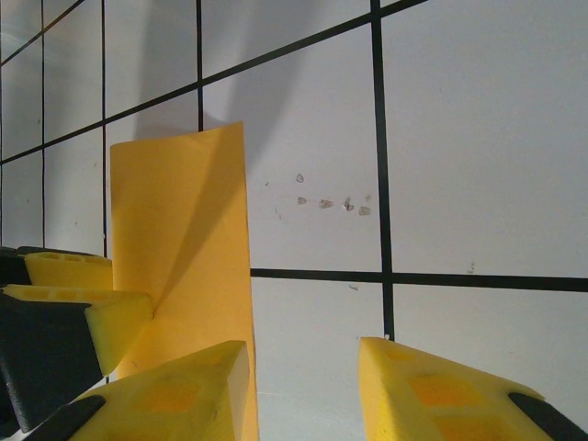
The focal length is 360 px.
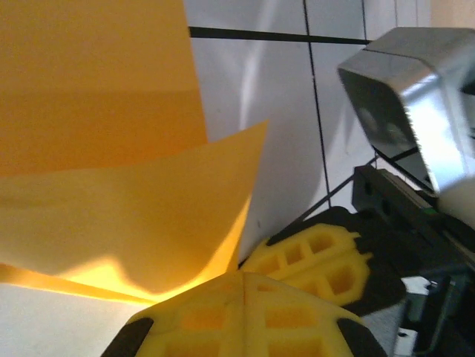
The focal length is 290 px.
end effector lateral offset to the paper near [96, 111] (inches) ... left 1.7
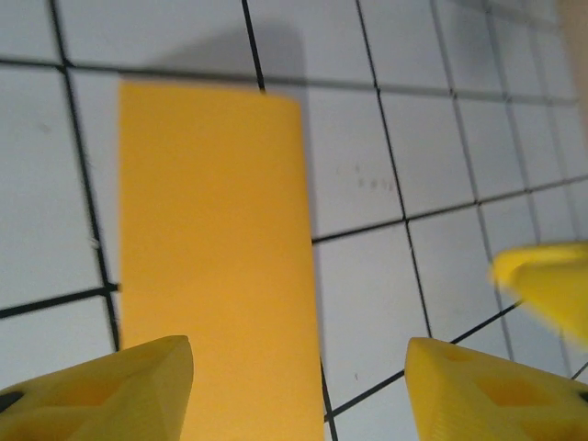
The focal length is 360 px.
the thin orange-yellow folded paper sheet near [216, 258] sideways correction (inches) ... left 1.6
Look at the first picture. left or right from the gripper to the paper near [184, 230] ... left
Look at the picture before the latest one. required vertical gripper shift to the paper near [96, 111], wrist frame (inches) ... up 2.1
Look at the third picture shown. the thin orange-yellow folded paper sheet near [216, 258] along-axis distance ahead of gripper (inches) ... 3.5
